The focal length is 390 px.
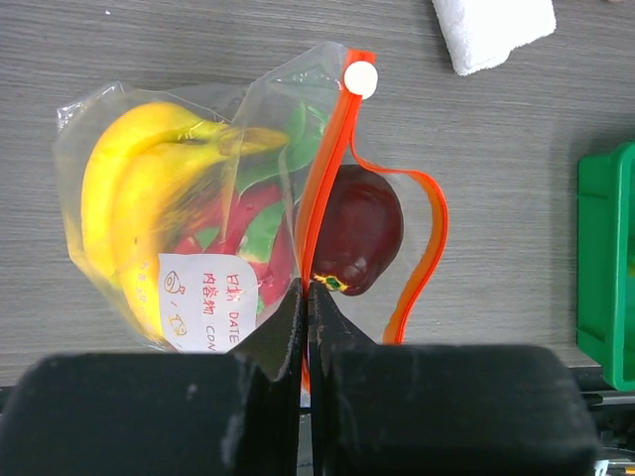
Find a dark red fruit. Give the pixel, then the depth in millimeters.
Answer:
(359, 230), 246 millimeters

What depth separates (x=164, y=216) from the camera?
24.5cm

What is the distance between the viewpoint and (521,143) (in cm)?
37.9

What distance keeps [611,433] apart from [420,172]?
41.3 cm

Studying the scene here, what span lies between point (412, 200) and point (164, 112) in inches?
8.96

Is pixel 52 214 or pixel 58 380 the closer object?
pixel 58 380

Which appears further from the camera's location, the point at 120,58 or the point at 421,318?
the point at 421,318

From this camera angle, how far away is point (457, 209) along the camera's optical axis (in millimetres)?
382

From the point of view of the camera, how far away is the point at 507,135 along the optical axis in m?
0.375

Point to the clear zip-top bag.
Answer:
(198,169)

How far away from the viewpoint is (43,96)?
30.0 centimetres

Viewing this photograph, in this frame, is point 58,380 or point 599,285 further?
point 599,285

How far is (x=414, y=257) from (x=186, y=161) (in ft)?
0.763

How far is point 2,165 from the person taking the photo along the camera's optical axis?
1.002 feet

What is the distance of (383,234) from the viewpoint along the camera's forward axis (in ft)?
0.824

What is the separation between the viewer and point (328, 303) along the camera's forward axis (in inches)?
4.69

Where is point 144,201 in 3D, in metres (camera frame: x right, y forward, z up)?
(-0.111, 0.247, 0.024)

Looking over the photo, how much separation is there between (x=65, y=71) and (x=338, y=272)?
264mm

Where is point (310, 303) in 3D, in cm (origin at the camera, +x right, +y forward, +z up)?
(-0.3, 12.2, -2.0)
